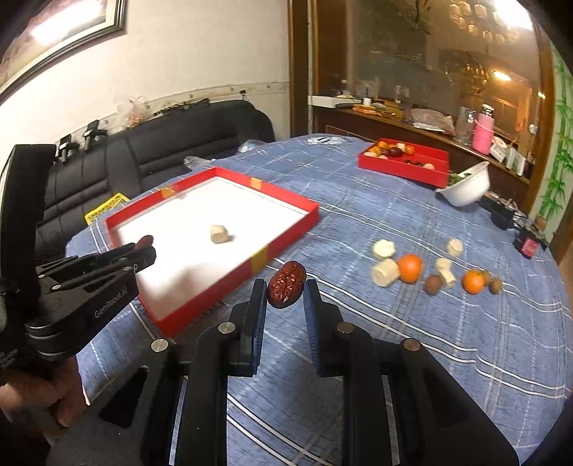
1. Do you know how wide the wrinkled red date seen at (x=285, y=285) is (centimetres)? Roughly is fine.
It's about 2 centimetres across.
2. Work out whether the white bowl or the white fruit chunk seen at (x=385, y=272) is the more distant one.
The white bowl is more distant.
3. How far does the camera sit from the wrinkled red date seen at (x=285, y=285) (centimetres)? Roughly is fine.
That's 11 centimetres.
